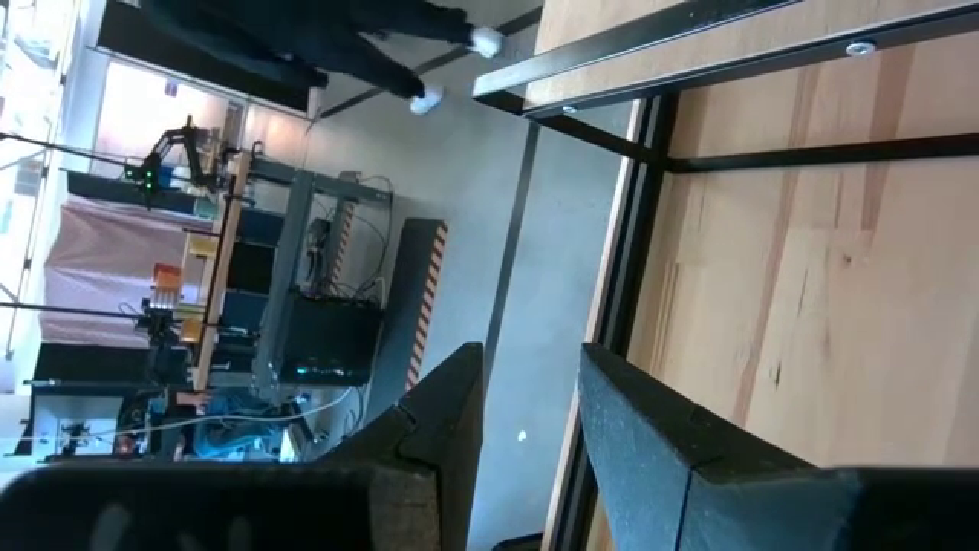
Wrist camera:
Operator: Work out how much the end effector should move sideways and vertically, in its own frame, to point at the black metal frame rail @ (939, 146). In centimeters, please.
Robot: Move 20.9 cm right and 3.5 cm up.
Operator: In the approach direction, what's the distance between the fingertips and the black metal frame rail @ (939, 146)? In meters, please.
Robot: About 0.153 m.
